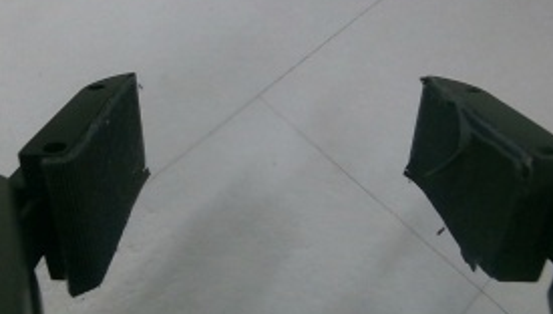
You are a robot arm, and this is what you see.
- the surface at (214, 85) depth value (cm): 15.8
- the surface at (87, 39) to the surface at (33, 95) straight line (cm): 3.1
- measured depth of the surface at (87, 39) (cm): 16.6
